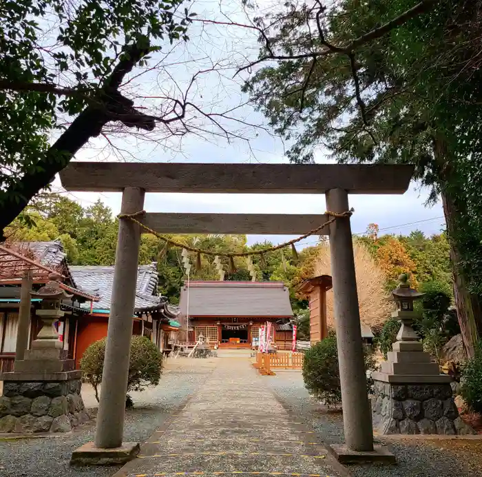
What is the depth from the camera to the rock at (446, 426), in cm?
586.7
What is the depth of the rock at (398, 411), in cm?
598.4
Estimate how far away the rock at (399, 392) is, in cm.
603.9
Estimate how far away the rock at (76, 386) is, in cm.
670.3
